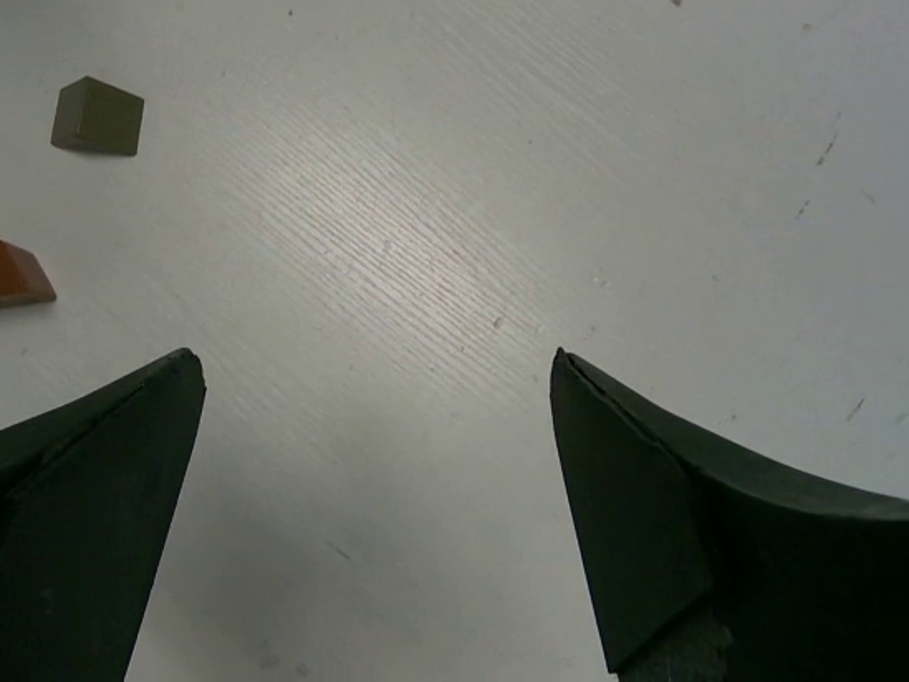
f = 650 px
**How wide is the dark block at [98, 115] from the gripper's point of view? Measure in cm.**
3.9 centimetres.

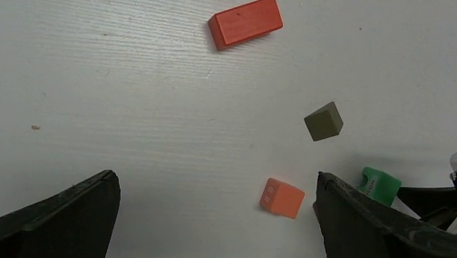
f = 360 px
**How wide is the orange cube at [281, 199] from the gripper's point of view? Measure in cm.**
3.8 centimetres.

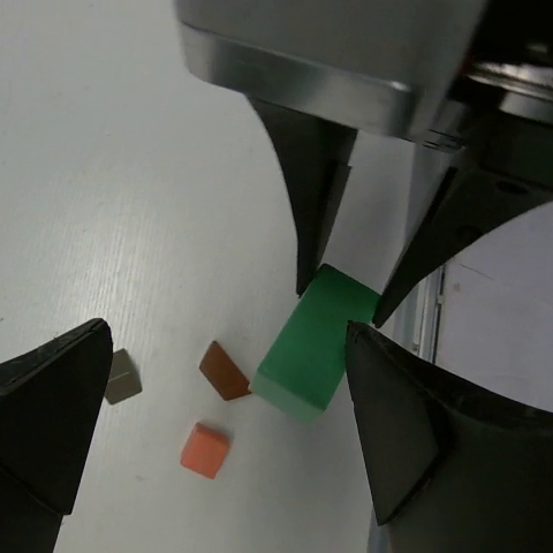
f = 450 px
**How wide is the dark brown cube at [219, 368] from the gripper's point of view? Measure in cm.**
2.5 centimetres.

